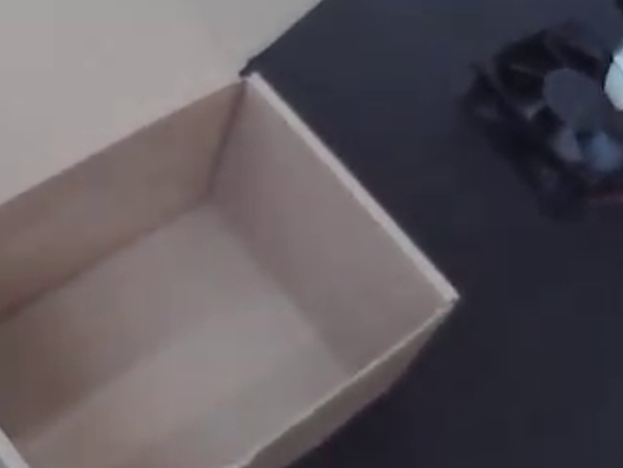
> At what distance from the camera does the black table mat at (545, 399) appear?
~491 mm
> please estimate depth for the surface at (461, 185)
~548 mm
> The surface at (570, 344) or the surface at (37, 194): which one is farther away from the camera?
the surface at (570, 344)
> What's the z-distance of the surface at (77, 300) from the camera?
~453 mm
> How far do you reckon the surface at (37, 194) is from the black table mat at (545, 399)?
~258 mm
> Tell me the distance from the camera to the surface at (344, 27).
~589 mm
